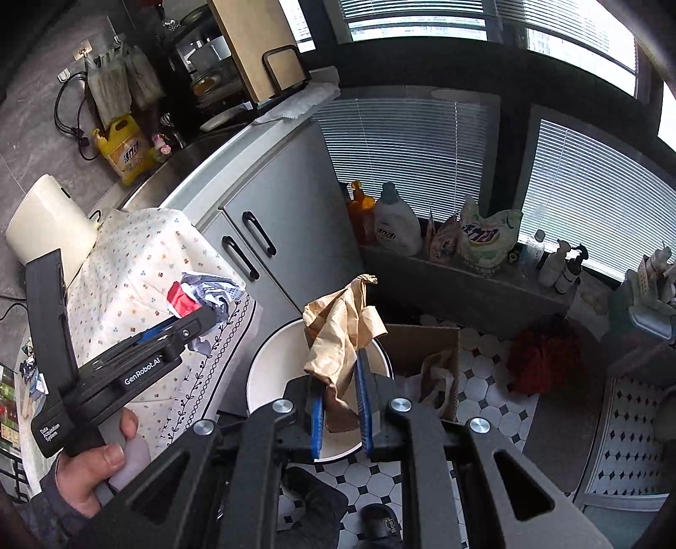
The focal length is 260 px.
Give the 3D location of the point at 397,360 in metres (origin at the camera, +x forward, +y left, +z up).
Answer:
(0.812, -0.195, -0.230)

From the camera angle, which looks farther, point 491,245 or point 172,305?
point 491,245

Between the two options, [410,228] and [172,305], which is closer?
[172,305]

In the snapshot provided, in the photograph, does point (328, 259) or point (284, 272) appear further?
point (328, 259)

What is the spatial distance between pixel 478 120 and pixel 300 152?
1.437ft

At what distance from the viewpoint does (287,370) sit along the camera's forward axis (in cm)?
49.0

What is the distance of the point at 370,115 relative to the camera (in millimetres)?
592

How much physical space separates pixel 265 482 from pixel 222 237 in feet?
1.424

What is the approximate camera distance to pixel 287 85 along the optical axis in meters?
0.442

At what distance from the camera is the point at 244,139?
41.2 centimetres

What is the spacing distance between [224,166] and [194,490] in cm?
43.3

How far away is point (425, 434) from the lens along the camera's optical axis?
6.1 centimetres

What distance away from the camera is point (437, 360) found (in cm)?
72.5

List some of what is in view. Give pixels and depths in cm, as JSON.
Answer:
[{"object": "black-and-white tiled floor", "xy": [486, 380], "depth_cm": 89.2}, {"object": "cardboard box", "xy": [423, 342], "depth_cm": 70.4}]

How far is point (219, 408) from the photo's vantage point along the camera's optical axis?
0.498 metres

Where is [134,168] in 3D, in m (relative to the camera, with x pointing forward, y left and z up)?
(0.548, 0.622, 0.373)

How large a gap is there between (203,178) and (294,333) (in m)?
0.313

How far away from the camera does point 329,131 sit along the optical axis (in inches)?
27.46
